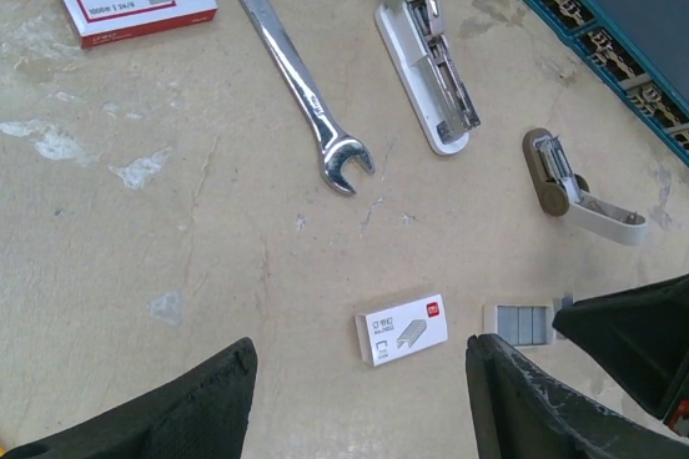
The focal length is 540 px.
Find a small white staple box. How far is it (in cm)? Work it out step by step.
Location: (400, 329)
Endpoints: (396, 306), (409, 354)
Size in pixels = √((409 - 396)² + (354 - 306)²) = 50 px
Physical size ≈ 3.1 cm
Distance = focal length · physical size / size in pixels = 540 · 3.1 / 50 = 33.5 cm
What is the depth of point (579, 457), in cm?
7.4
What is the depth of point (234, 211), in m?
0.290
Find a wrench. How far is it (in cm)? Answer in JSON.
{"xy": [348, 150], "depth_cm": 32.3}
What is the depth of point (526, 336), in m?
0.383
